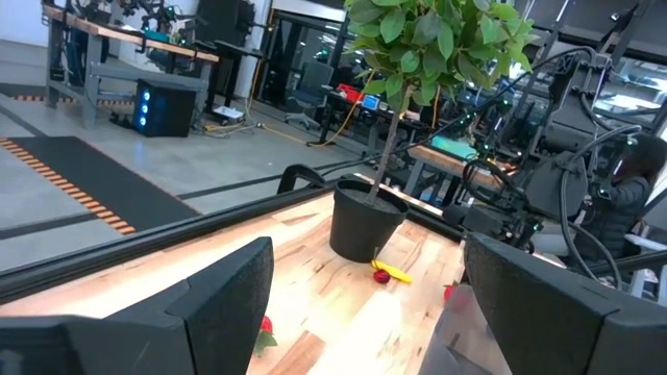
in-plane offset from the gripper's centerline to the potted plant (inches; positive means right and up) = [+3.7, +3.3]
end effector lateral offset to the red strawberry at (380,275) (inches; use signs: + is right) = +2.1
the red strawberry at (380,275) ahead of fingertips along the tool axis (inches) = 13.2
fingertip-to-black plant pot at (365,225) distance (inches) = 15.5
